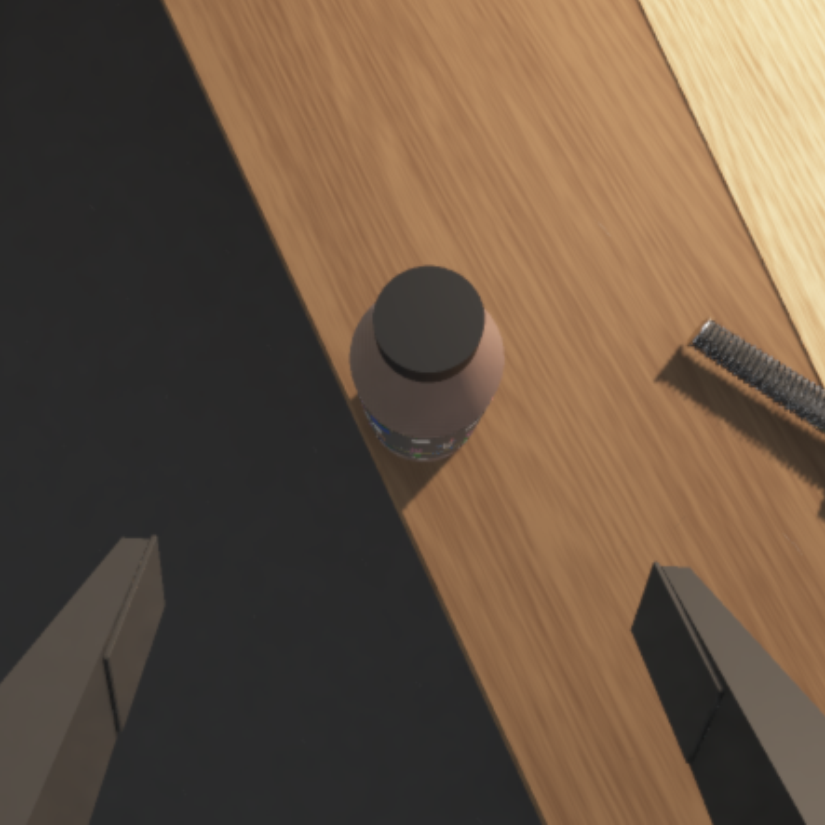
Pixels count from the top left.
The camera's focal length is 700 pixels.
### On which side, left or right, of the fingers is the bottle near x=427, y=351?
right

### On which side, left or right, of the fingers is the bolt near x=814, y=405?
right

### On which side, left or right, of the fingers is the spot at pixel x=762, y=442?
right

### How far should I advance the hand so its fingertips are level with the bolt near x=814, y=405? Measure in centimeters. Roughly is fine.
17 cm

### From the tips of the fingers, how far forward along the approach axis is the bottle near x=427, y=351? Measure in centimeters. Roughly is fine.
8 cm

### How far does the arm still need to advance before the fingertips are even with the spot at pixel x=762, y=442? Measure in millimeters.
174 mm

